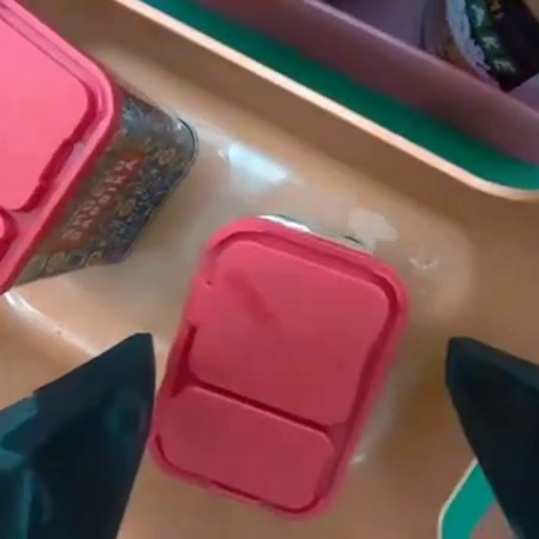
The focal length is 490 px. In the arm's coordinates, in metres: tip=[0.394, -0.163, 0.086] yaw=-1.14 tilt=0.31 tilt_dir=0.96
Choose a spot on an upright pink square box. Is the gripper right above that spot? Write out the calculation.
Upright pink square box: at (283, 367)
Going straight down, the gripper lands at: (301, 353)
Gap right in the image ≈ -0.004 m
Gap up in the image ≈ -0.002 m
Image right, in the arm's axes = (cos(yaw), sin(yaw)) = (cos(-1.14), sin(-1.14)) = (0.418, -0.909)
Image up, in the arm's axes = (-sin(yaw), cos(yaw)) = (0.909, 0.418)
Move = gap right * image right + gap up * image up = -0.004 * (0.418, -0.909) + (-0.002) * (0.909, 0.418) = (-0.003, 0.003) m
Goal = tip + move = (0.394, -0.163) + (-0.003, 0.003) = (0.391, -0.160) m
Length of the move = sqrt((-0.003)^2 + 0.003^2) = 0.004 m
Lined up (within 0.02 m)? 0.004 < 0.02, so yes
